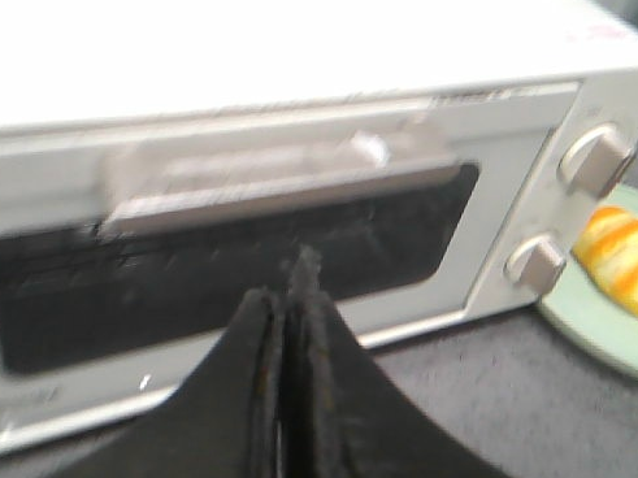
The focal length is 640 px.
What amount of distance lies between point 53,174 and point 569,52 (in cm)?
22.1

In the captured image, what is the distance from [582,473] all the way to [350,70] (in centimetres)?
27.0

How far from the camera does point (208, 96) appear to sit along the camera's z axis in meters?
0.213

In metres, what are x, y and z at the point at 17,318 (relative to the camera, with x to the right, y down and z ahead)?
(-0.118, 0.031, 0.250)

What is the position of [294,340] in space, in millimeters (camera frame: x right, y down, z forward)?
(-4, 18, 112)

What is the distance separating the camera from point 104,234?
0.234 meters

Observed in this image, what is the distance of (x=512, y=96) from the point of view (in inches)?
10.33

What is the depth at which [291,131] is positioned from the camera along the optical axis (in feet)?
0.742

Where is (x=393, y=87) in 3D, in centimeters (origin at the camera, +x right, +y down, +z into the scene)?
(2.8, -5.7, 23.6)

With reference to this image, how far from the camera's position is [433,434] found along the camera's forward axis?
76 mm

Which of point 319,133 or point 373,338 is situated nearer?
point 319,133

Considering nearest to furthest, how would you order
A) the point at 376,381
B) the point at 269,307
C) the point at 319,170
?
the point at 376,381, the point at 269,307, the point at 319,170

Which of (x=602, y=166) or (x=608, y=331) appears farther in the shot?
(x=608, y=331)

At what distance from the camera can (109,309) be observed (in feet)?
0.878

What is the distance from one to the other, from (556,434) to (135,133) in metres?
0.307

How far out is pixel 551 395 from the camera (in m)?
0.407

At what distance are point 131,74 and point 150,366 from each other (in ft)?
0.494

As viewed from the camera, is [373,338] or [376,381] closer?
[376,381]

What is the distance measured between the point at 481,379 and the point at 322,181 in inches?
9.15

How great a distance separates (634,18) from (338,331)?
0.945m

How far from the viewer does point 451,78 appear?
249 mm

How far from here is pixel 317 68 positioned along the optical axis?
23.9cm

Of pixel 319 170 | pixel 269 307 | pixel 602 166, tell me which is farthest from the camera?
pixel 602 166
